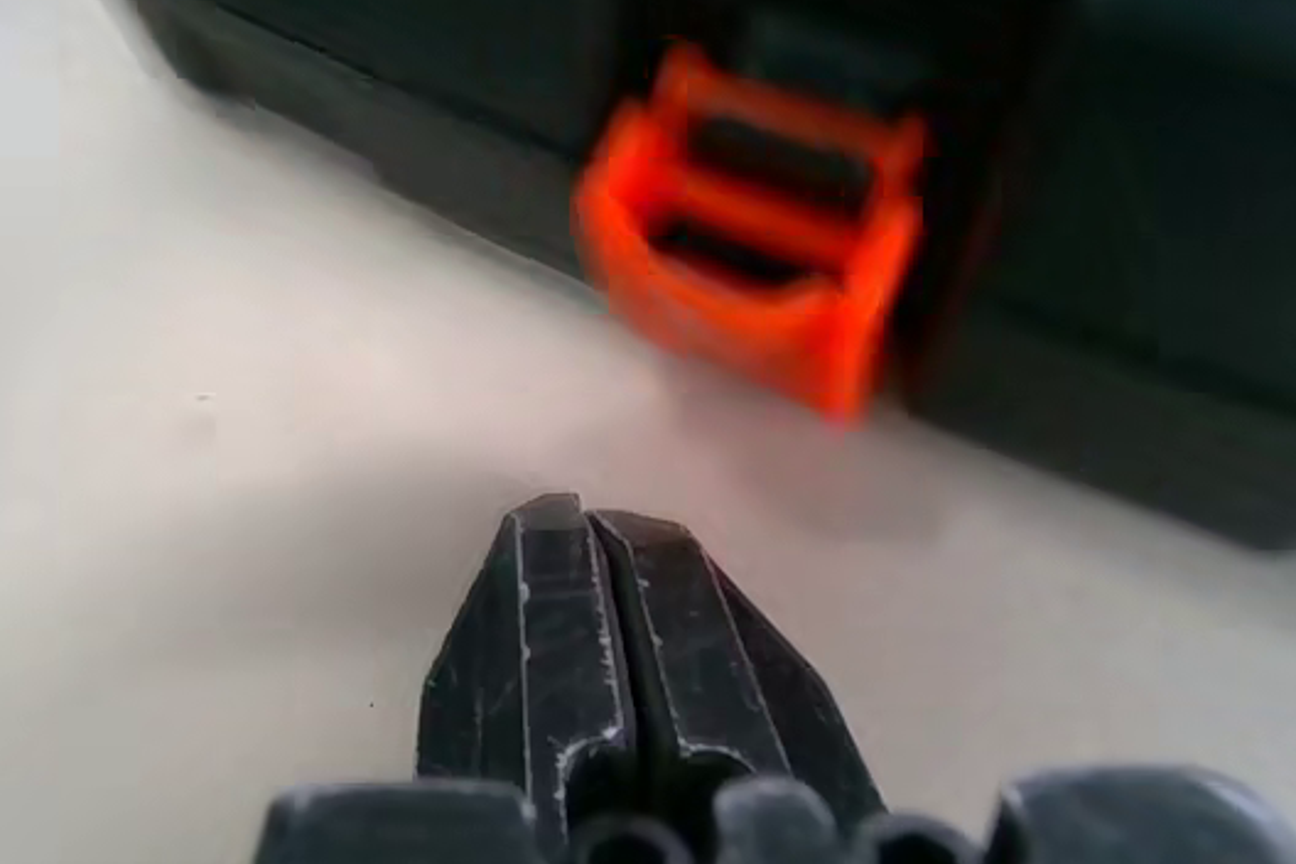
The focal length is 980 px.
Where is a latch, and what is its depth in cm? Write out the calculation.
Pixel: (754, 229)
Edge pixels: (702, 359), (786, 92)
Span in the image = sqrt((786 - 702)^2 + (359 - 92)^2) = 280 px
Real span ≈ 2.6 cm
Depth = focal length * real span / span in the image = 980 * 2.6 / 280 = 9.1 cm
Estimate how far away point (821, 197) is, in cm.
9.2
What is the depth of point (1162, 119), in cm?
6.8
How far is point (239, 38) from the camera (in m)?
0.127
